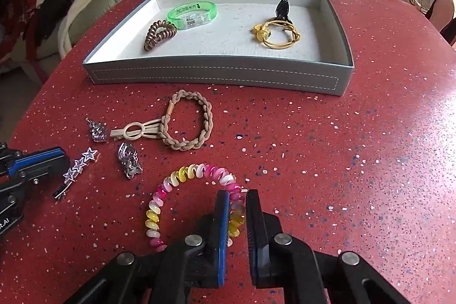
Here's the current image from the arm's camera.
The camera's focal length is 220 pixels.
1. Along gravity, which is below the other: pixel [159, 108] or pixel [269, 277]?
pixel [159, 108]
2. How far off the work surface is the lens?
14.4 centimetres
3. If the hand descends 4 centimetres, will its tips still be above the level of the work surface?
no
